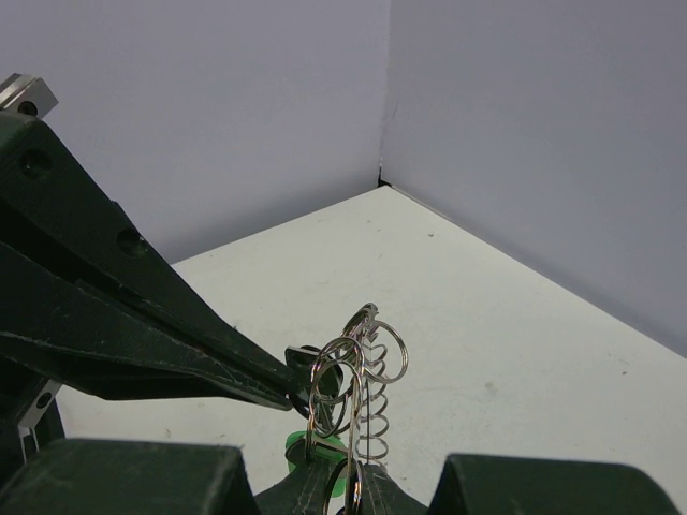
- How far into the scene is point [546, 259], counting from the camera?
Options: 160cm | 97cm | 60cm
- 60cm
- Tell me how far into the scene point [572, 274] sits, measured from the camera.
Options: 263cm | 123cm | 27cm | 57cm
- 57cm
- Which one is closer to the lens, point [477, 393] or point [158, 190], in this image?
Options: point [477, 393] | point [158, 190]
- point [477, 393]
